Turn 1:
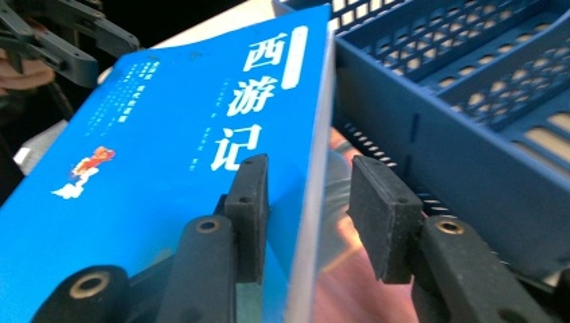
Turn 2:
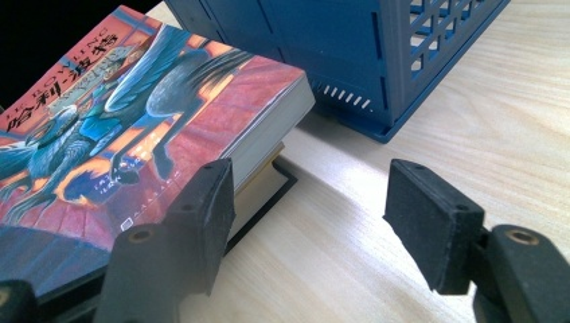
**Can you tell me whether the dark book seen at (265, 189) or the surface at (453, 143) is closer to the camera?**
surface at (453, 143)

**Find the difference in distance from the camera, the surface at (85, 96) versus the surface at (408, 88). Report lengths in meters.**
0.037

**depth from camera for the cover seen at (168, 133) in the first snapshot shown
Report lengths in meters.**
0.166

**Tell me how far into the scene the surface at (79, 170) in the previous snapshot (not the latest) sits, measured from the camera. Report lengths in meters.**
0.165

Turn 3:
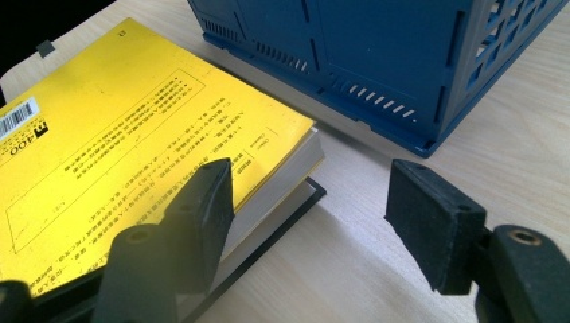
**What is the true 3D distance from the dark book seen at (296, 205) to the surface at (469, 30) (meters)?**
0.114

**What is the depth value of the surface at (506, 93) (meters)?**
0.173

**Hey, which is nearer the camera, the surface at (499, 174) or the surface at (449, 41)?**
surface at (449, 41)

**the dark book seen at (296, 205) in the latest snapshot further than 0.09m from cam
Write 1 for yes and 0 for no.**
1

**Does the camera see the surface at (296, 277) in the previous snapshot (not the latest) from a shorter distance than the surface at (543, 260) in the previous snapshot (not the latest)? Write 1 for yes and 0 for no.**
0

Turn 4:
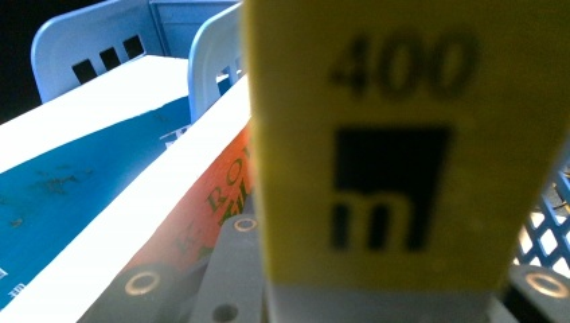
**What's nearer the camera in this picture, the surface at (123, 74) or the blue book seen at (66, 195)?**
blue book seen at (66, 195)

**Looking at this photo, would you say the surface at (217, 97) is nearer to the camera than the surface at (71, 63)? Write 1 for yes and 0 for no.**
1

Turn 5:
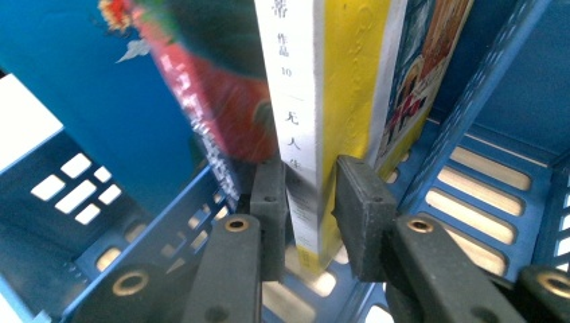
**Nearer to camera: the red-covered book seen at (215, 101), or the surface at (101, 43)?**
red-covered book seen at (215, 101)

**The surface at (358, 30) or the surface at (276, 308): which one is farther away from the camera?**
surface at (276, 308)

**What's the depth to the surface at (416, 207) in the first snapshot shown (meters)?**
0.068

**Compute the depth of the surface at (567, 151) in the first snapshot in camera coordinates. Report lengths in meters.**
0.204

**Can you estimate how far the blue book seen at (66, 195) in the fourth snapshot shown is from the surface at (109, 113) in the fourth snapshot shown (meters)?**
0.038

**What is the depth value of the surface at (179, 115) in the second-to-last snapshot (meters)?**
0.141

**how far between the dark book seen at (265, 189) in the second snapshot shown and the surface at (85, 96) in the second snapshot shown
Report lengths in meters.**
0.145

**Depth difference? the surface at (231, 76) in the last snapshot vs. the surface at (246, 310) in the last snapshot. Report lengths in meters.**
0.036

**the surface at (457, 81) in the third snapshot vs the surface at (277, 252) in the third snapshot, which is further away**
surface at (277, 252) in the third snapshot

